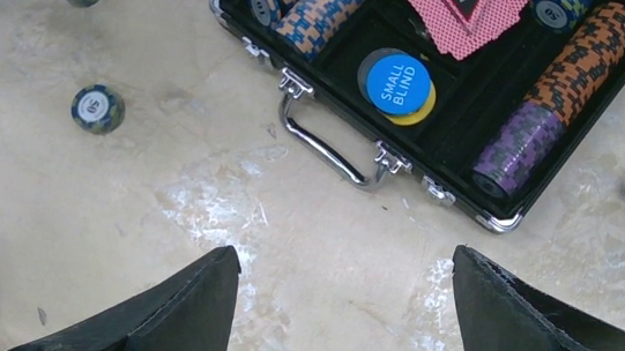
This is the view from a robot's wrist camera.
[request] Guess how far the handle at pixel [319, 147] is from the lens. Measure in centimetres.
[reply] 40.1 centimeters
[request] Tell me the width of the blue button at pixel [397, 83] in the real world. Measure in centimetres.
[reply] 5.1 centimeters
